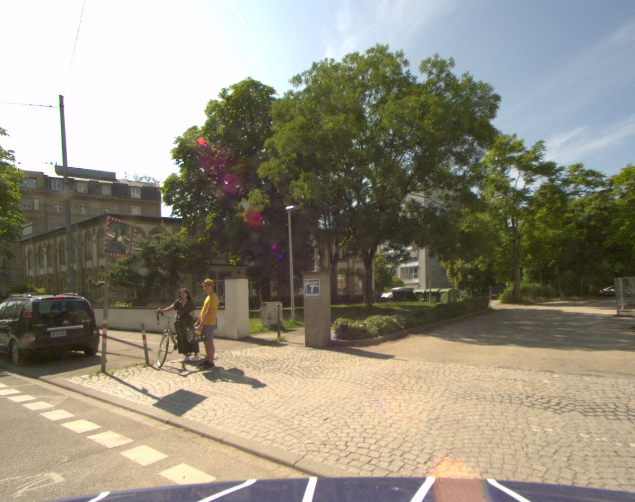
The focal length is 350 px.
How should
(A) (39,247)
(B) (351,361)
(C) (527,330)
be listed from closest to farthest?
(B) (351,361)
(C) (527,330)
(A) (39,247)

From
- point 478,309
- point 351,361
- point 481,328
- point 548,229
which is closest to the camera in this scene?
point 351,361

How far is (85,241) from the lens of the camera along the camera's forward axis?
3043 cm

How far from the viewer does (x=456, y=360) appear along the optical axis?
7.40 meters

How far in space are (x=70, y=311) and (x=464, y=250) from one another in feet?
60.0

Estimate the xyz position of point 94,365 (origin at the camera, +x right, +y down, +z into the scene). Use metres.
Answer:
(-5.43, 2.78, 8.06)

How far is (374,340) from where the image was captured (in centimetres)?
918

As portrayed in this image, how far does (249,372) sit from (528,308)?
24.3m

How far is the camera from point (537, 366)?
6.49 meters

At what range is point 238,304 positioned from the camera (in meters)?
10.4

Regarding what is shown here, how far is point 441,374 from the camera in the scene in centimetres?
628

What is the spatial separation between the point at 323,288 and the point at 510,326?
9175mm

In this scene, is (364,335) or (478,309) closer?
(364,335)

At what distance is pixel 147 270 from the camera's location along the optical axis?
2215 cm

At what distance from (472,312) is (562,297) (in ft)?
74.6

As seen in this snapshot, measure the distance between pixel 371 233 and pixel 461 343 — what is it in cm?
607

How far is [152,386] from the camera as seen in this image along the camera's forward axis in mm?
6130

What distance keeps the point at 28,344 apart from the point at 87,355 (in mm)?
1510

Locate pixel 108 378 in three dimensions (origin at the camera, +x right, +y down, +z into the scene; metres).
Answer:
(-4.32, 2.62, 6.81)

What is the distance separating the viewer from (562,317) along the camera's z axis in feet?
58.9

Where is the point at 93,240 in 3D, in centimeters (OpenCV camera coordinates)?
(-1877, -79, 2942)

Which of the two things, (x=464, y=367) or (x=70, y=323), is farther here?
(x=70, y=323)

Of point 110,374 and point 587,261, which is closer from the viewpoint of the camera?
point 110,374
